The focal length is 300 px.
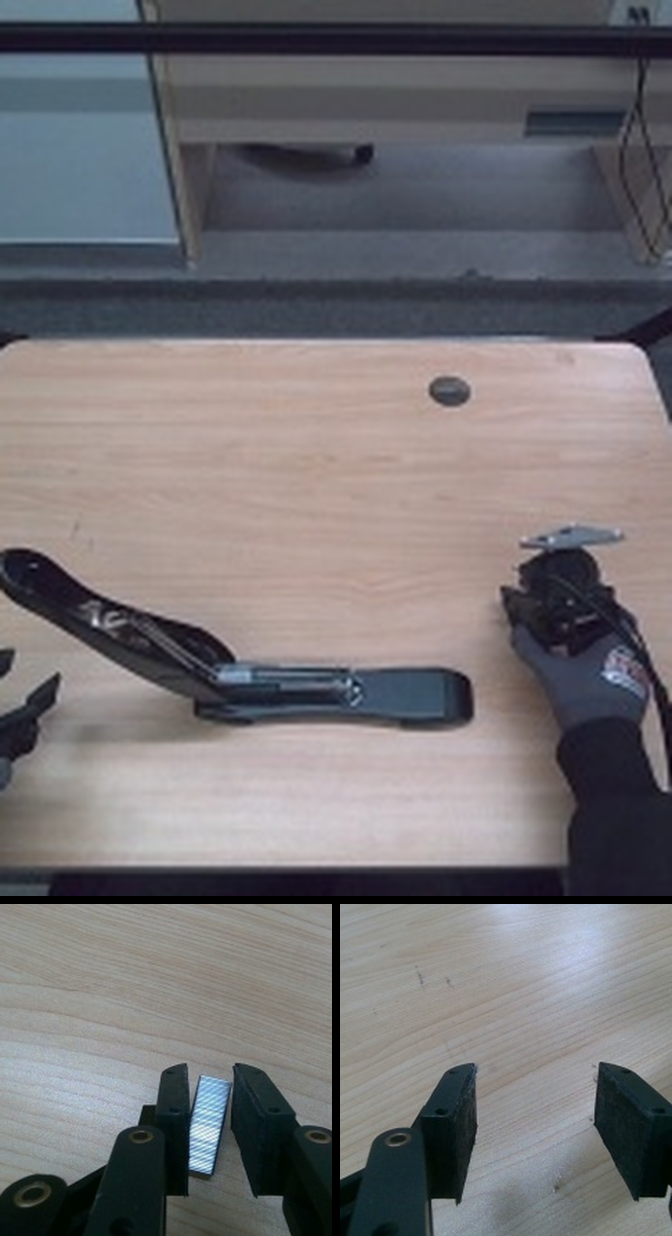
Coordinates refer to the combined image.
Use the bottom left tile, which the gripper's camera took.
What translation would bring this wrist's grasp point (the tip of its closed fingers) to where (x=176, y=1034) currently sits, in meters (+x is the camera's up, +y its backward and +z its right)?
(0.024, -0.019, -0.011)

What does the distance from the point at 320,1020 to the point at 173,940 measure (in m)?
0.081

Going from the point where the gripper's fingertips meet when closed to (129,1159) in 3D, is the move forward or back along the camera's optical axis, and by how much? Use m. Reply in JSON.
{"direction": "back", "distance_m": 0.048}

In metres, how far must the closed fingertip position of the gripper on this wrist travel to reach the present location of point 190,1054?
0.022

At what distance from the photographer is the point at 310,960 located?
0.141 metres

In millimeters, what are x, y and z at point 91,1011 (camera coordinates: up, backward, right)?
(26, -137, -33)

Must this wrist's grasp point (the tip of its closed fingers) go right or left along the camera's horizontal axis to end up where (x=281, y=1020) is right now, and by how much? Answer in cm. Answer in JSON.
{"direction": "right", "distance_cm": 3.5}

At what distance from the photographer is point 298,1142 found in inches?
2.57

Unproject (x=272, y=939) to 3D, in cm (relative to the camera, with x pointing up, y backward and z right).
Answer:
(6.6, -14.8, 5.3)

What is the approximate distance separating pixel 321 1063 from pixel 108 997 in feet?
0.321

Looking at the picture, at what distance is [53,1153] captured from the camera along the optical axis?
0.114 metres

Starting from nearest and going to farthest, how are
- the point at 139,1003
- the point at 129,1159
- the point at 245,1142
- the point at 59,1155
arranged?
the point at 129,1159, the point at 245,1142, the point at 59,1155, the point at 139,1003

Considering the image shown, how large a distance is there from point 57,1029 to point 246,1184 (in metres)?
0.101

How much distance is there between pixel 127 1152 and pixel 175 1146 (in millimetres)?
14

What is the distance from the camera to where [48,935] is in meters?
0.156

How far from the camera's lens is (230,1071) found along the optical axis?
122mm

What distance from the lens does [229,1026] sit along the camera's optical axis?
0.427ft

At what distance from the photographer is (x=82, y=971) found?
146mm

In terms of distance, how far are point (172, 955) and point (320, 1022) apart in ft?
0.249

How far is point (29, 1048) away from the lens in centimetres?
13.2

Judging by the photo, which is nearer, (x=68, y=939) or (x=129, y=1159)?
(x=129, y=1159)

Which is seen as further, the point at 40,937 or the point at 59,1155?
the point at 40,937

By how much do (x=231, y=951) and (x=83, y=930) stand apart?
0.076 m

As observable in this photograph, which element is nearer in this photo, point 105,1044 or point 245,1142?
point 245,1142

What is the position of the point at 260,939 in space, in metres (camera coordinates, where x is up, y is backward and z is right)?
(0.066, -0.148, 0.048)

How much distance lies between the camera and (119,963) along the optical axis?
0.147m

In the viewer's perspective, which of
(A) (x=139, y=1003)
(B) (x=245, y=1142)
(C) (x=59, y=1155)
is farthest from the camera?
(A) (x=139, y=1003)
